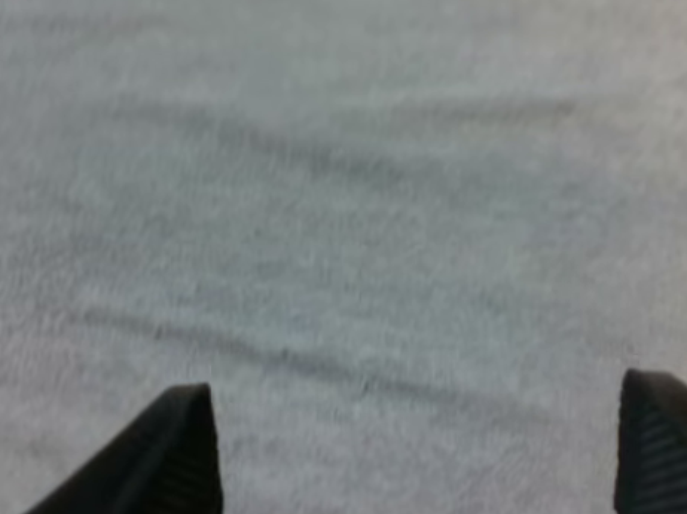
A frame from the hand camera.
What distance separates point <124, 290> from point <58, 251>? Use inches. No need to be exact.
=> 2
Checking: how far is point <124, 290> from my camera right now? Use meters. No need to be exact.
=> 0.45
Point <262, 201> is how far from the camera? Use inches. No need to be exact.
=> 18
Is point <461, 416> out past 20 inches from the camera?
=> No.
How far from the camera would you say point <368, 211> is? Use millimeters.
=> 451
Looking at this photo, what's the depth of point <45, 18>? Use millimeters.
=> 566
